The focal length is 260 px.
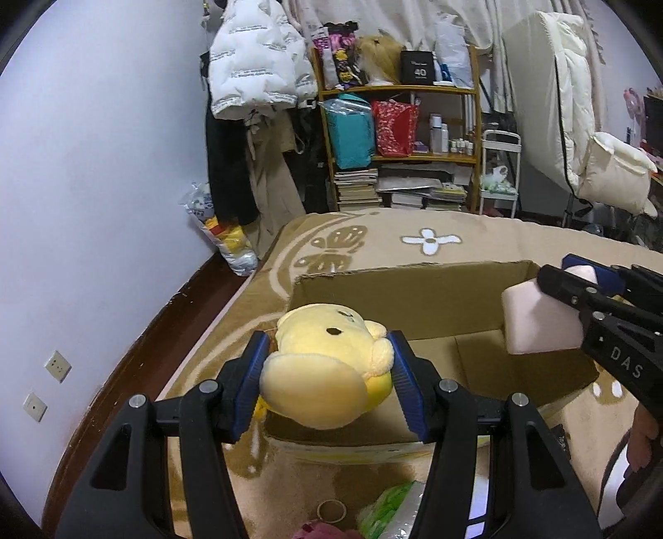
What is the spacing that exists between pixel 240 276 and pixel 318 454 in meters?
1.195

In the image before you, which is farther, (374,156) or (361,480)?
(374,156)

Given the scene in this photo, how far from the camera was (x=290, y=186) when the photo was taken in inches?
42.34

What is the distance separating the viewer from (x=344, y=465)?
181mm

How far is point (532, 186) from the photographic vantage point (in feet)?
3.507

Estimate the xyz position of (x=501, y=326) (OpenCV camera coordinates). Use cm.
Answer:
(21.1, 6.7, 25.5)

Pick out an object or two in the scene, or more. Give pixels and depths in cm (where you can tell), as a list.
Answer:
- yellow plush dog (327, 365): 8.4 cm
- green-and-white packet (390, 510)
- plastic bag (224, 236): 106.1 cm
- wooden shelf (442, 158): 96.7 cm
- pink block (539, 319): 12.8 cm
- open cardboard box (414, 286): 22.4 cm

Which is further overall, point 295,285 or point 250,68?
point 250,68

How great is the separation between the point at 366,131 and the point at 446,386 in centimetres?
106.8

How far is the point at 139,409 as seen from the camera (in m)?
0.054

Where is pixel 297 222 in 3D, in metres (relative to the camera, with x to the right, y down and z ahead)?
(-0.084, -0.133, 0.689)

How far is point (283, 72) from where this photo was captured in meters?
0.645

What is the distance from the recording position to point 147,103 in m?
0.670

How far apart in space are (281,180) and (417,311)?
958mm

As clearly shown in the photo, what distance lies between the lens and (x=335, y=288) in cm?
23.1

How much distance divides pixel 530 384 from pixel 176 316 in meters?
1.210

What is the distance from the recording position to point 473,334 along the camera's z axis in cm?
26.7
